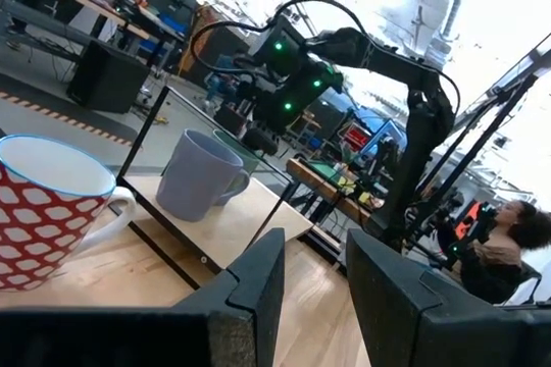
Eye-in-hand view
To be centred horizontally in the shot, must the white handle move to the right or to the left?
Right
To keep away from the spotted mug at pixel (46, 192), should the gripper head left or head right?
Right
The lavender-blue mug at pixel (204, 166) is staying where it is; to get the spotted mug at pixel (46, 192) there, must it go farther from the camera or closer to it?
Farther
As the picture shows it, must the lavender-blue mug at pixel (204, 166) be moved right or left so that it lines up with the unmoving gripper?
Right
Tell me whether the lavender-blue mug at pixel (204, 166) needs to go down or up in the image to reach the white handle.
Down
